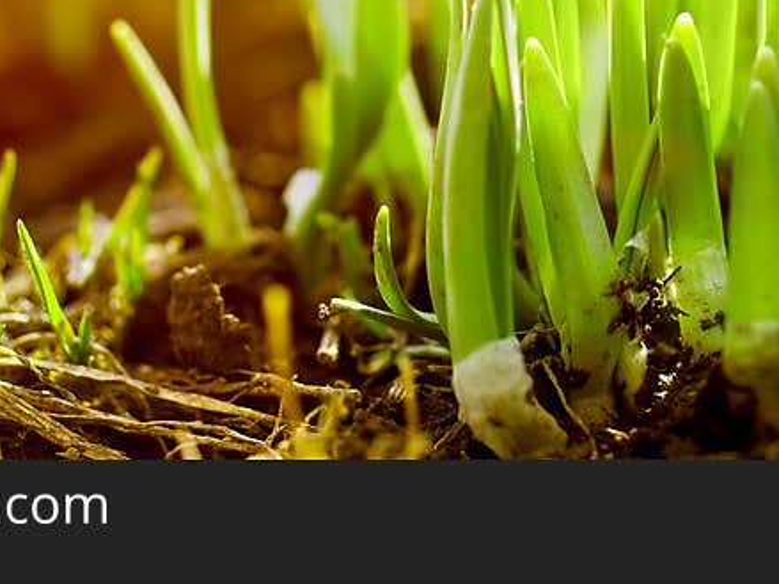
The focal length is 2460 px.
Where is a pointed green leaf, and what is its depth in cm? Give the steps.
Location: (689, 190)
Opposite edges: (678, 20), (703, 350)
Apparent span = sqrt((703 - 678)^2 + (350 - 20)^2) = 331 px
True span ≈ 5.7 cm
Distance from the camera = focal length * true span / apparent span = 2460 * 5.7 / 331 = 42.4 cm
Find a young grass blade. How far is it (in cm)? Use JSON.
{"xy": [485, 247], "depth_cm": 42.5}
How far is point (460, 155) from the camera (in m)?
0.419
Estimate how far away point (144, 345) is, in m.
0.502
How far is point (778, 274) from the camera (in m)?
0.413
